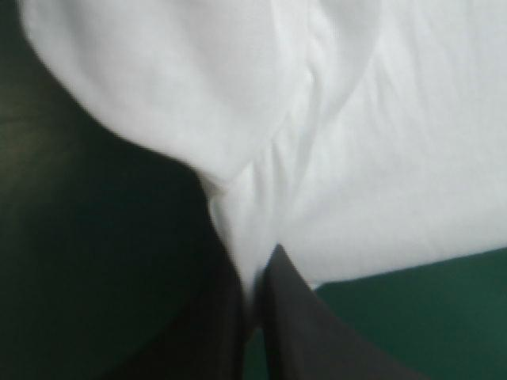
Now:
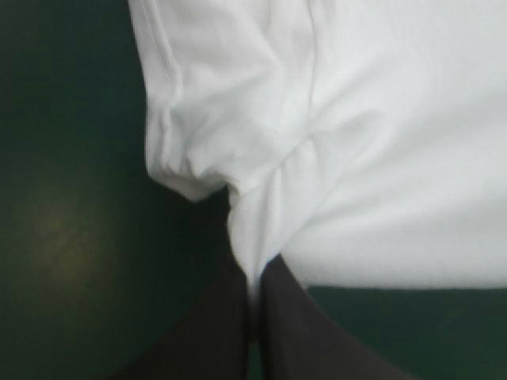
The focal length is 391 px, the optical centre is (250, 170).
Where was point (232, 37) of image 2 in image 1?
out of view
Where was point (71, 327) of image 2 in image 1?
out of view
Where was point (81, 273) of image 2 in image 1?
out of view
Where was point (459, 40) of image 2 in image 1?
out of view
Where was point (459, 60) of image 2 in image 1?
out of view
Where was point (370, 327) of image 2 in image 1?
[395, 314]
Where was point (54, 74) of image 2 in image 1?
out of view
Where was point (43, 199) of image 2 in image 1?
out of view
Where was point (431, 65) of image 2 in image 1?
out of view
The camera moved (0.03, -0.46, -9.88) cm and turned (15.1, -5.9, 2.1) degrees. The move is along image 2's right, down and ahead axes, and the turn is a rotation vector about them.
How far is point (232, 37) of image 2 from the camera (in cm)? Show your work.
In image 1: out of view, so can't triangulate
Depth ~ 17.6 cm
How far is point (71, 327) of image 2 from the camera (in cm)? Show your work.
In image 1: out of view, so can't triangulate
Depth ~ 20.3 cm
